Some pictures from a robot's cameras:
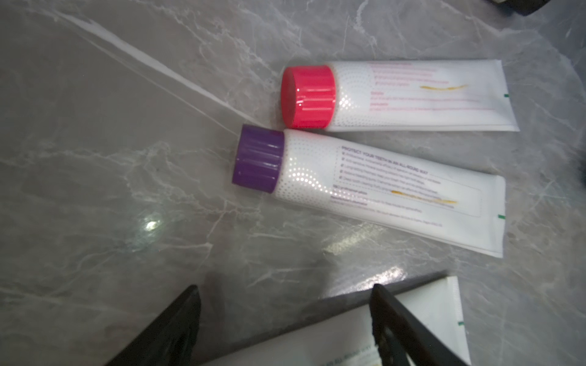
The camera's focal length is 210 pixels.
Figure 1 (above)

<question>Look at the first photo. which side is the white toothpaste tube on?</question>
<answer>right</answer>
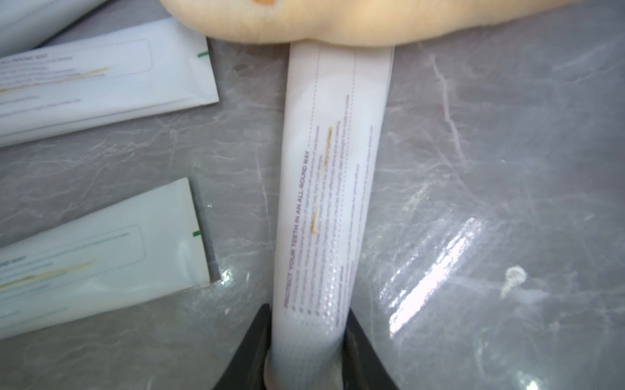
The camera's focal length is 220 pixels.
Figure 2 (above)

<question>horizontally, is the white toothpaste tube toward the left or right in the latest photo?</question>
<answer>left</answer>
